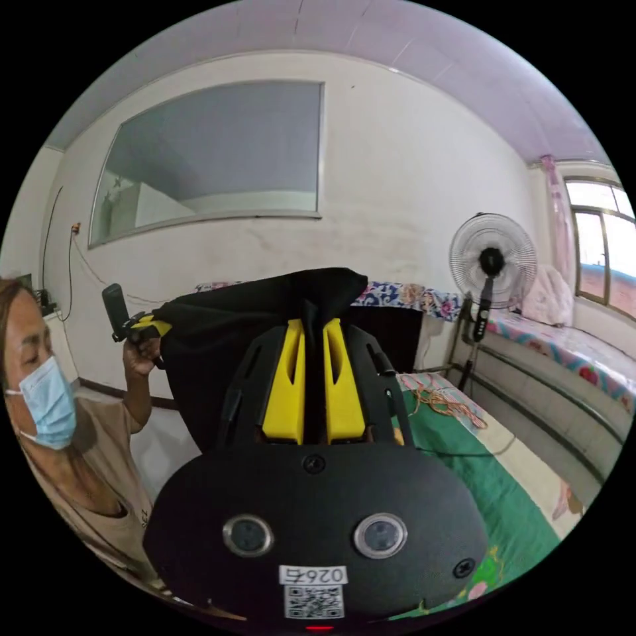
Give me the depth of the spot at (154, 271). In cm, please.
About 111.0 centimeters from the camera.

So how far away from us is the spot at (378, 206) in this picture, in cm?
Its depth is about 118.4 centimeters.

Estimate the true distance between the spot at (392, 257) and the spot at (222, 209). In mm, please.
About 1287 millimeters apart.

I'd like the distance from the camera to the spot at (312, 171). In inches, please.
The camera is 41.7 inches from the spot at (312, 171).

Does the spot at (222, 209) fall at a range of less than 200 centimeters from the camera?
yes

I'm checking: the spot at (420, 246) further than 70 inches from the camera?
no

